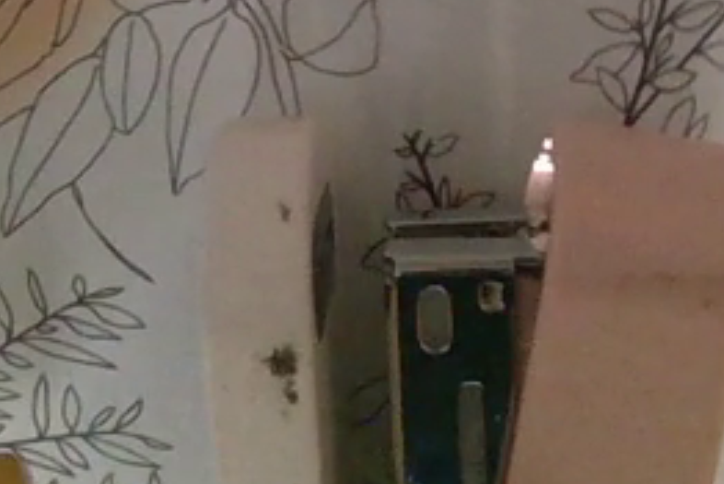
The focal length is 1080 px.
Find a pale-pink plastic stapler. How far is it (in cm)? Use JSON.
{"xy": [642, 371], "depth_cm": 7.8}
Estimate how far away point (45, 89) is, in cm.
10.1
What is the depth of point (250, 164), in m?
0.08
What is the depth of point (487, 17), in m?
0.10
